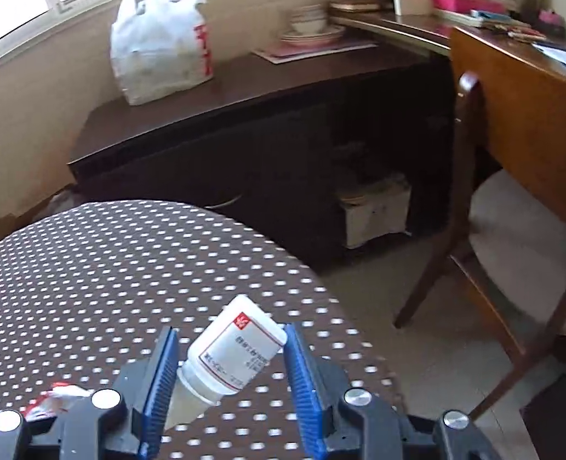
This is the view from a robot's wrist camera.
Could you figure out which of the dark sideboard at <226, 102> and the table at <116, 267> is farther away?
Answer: The dark sideboard is the farther one.
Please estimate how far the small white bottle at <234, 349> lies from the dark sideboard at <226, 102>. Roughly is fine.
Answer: That's roughly 635 mm.
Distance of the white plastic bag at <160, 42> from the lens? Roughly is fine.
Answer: I'd say 686 mm.
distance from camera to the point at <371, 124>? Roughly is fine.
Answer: Close to 778 mm.
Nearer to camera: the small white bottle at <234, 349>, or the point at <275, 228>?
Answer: The small white bottle at <234, 349>, I think.
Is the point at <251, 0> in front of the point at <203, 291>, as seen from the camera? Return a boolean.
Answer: false
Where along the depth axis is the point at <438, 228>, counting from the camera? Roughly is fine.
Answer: 1126 mm.
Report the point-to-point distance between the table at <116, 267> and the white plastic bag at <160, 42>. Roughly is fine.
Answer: Roughly 668 mm.
